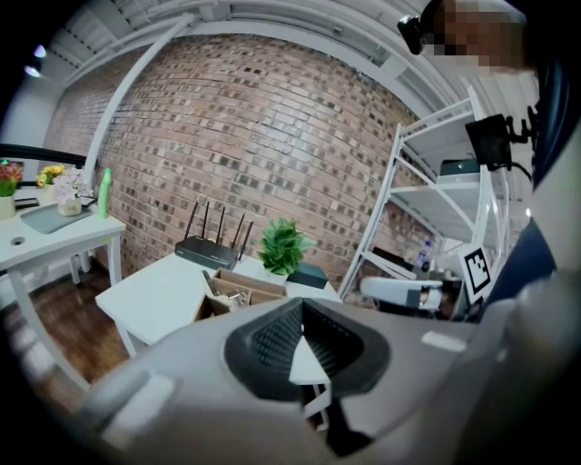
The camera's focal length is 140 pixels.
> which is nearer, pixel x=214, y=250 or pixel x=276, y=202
pixel x=214, y=250
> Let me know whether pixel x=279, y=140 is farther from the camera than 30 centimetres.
yes
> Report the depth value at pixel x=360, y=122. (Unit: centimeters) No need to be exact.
70 centimetres
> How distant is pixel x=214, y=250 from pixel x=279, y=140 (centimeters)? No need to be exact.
65 centimetres
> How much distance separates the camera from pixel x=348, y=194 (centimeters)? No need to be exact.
77 centimetres
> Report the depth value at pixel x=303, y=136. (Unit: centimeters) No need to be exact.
68 centimetres
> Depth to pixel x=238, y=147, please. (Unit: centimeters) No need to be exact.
64 centimetres
